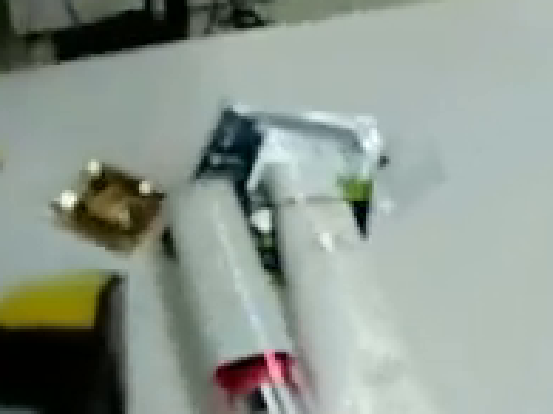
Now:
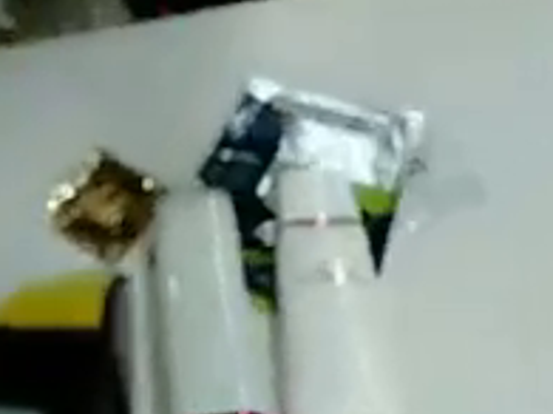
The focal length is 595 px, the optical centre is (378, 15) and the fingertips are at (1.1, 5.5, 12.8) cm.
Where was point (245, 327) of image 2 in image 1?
[264, 286]
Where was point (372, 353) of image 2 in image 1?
[374, 306]
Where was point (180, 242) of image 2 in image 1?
[195, 221]
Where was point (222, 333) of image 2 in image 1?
[247, 288]
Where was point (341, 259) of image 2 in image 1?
[330, 232]
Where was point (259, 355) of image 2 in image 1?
[278, 311]
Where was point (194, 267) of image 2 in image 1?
[213, 238]
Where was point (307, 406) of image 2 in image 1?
[324, 357]
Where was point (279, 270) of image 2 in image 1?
[282, 246]
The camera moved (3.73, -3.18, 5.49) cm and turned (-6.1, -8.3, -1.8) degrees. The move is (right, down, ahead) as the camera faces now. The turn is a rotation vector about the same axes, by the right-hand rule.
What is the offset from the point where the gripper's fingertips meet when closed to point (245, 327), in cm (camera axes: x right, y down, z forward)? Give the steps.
Match in image 1: (264, 286)
Lens distortion: too large to triangulate
Depth ~ 22.1 cm
Right of the camera ~ -5.6 cm
Down from the camera ~ 13.1 cm
Offset = (right, down, depth) - fingertips = (-5.6, 13.1, 22.1) - (1.1, 5.5, 12.8) = (-6.7, 7.6, 9.3) cm
Is that point where the fingertips would close? no
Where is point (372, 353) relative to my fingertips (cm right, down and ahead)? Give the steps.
Match in image 1: (374, 306)
Lens distortion: too large to triangulate
Depth ~ 23.2 cm
Right of the camera ~ -0.2 cm
Down from the camera ~ 14.9 cm
Offset = (right, down, depth) - fingertips = (-0.2, 14.9, 23.2) - (1.1, 5.5, 12.8) = (-1.3, 9.4, 10.4) cm
Is that point where the fingertips would close? no
